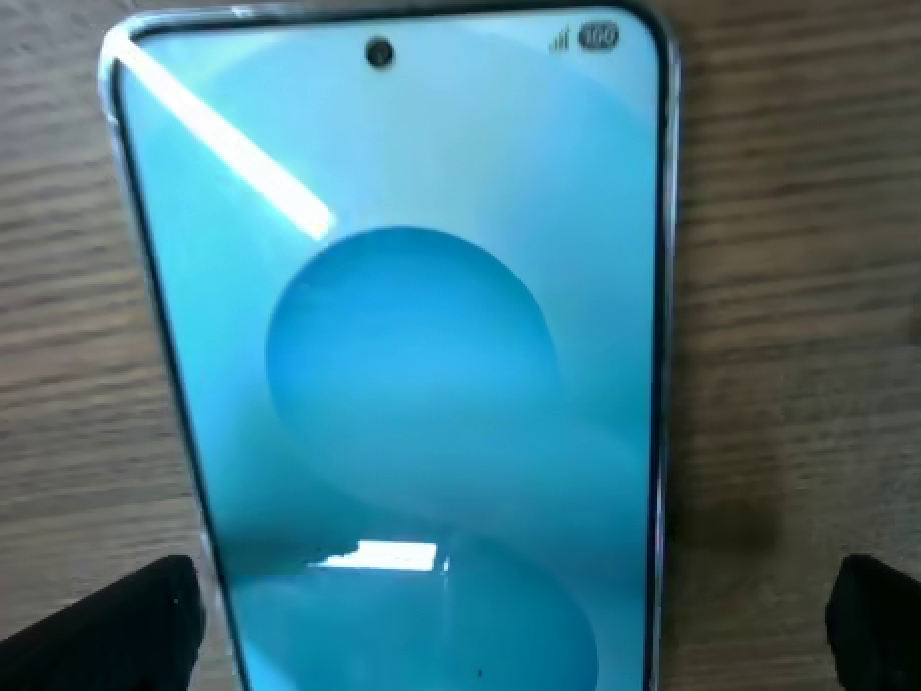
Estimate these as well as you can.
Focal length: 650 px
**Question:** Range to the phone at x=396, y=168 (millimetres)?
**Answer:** 83 millimeters

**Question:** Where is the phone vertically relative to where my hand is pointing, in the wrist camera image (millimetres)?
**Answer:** up: 58 millimeters

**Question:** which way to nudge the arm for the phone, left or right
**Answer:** left

